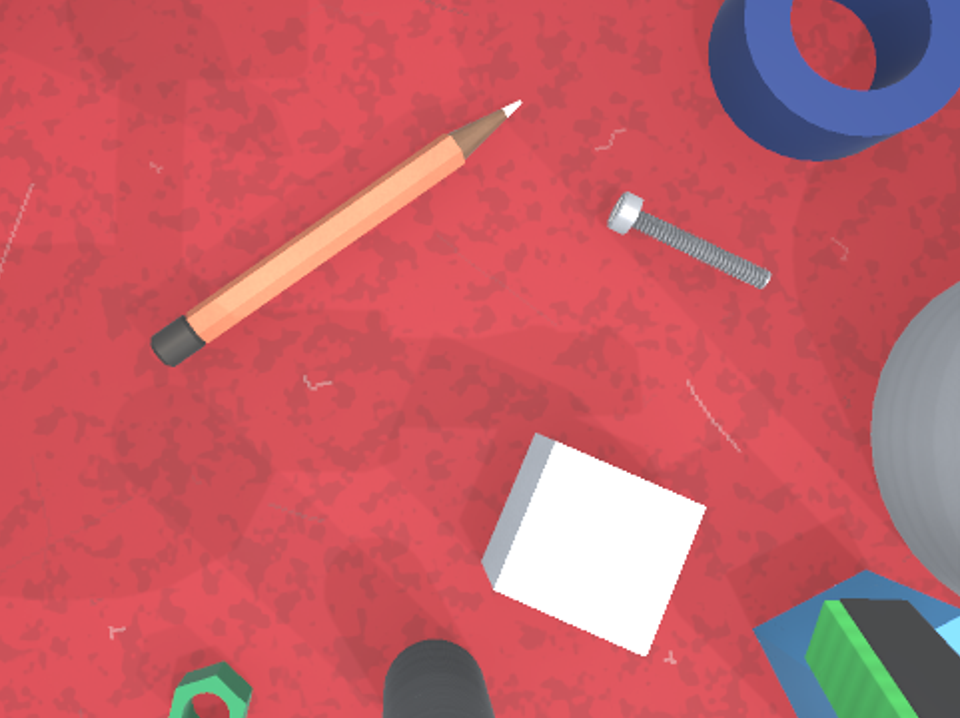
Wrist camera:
Question: Camera-to-block at (591, 543) range?
Answer: 15.1 centimetres

Question: How far to go forward till I'm level with the point at (639, 286)?
Answer: 9.8 centimetres

Question: How far the fingers are from the bolt at (683, 240)?
Answer: 11.8 centimetres

Question: Lining up with the pencil at (322, 240) — what's the left/right and up/down move for the gripper?
Answer: 2.0 centimetres to the left, then 2.0 centimetres up

Question: Is the target, the roll of tape at (897, 18), left or right of where the fingers are?
Answer: right

